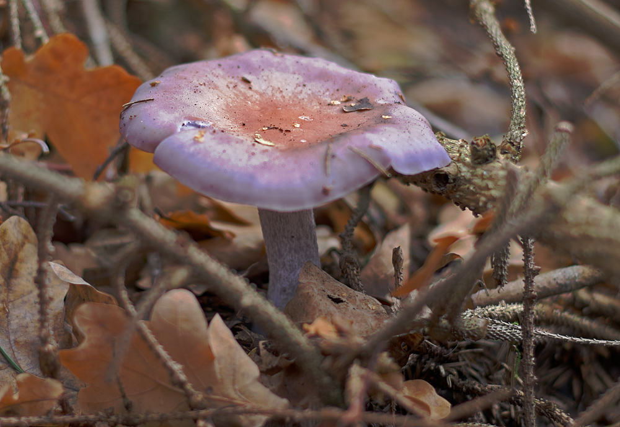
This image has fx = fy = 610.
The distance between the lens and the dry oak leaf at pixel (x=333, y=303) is 6.9 in.
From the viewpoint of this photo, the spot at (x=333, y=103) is 7.9 in away.
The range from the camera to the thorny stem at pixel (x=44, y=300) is 5.5 in.
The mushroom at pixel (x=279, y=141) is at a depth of 6.9 in.
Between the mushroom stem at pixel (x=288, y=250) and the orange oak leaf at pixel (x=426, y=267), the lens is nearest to the orange oak leaf.
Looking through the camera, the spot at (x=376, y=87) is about 8.1 in away.
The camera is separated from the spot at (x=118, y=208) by 5.1 in.
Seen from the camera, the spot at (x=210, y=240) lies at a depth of 9.1 in.
